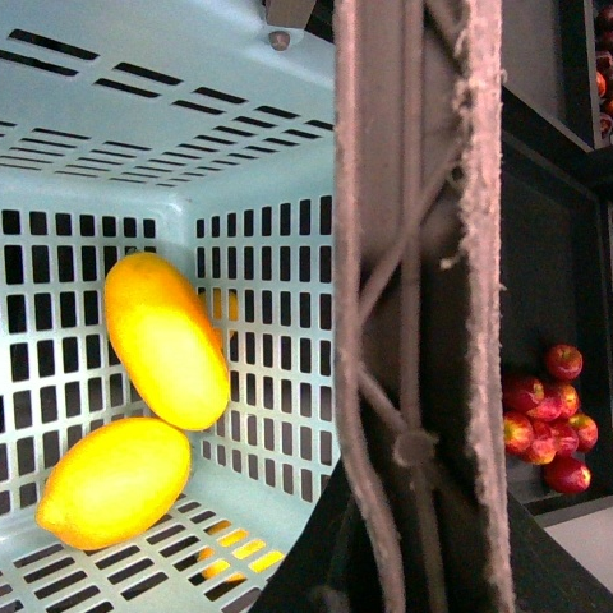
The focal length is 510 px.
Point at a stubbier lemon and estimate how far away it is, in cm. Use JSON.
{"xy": [116, 482], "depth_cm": 27.3}
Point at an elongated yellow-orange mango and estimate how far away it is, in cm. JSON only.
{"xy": [166, 337], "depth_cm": 28.7}
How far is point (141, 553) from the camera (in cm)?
27.5
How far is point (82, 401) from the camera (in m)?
0.302
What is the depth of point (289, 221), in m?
0.293
